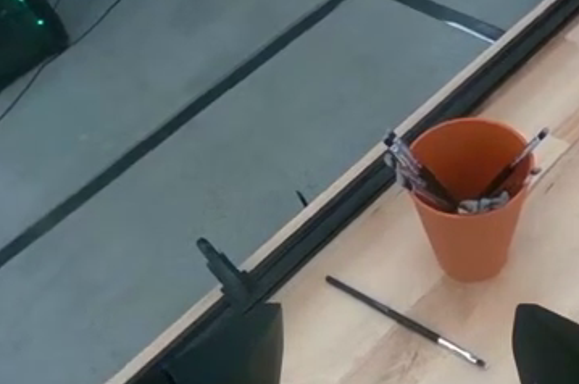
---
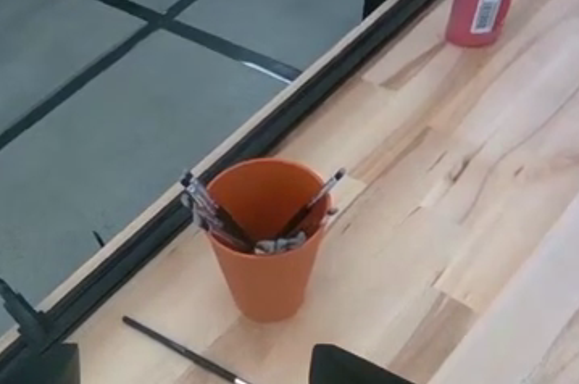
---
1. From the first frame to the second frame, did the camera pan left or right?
Right
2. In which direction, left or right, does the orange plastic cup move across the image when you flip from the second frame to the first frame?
Right
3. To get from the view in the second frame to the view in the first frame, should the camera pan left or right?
Left
